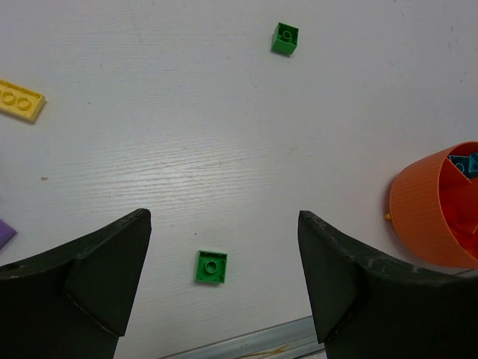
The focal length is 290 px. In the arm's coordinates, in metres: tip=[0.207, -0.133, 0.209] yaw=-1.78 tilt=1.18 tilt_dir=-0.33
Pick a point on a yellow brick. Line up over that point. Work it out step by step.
Yellow brick: at (20, 102)
Where the gripper would land: (183, 243)
Error right in the picture ~ -0.189 m
Error up in the picture ~ 0.150 m
Picture right, in the arm's axes = (cos(yaw), sin(yaw)) = (cos(-1.78), sin(-1.78)) = (-0.208, -0.978)
Picture up, in the arm's axes = (-sin(yaw), cos(yaw)) = (0.978, -0.208)
Move = error right * picture right + error up * picture up = -0.189 * (-0.208, -0.978) + 0.150 * (0.978, -0.208) = (0.186, 0.154) m
Goal = tip + move = (0.207, -0.133) + (0.186, 0.154) = (0.393, 0.021) m
Distance to move = sqrt(0.186**2 + 0.154**2) = 0.241 m
Lined up to begin with (within 0.02 m)? 0.241 >= 0.02, so no
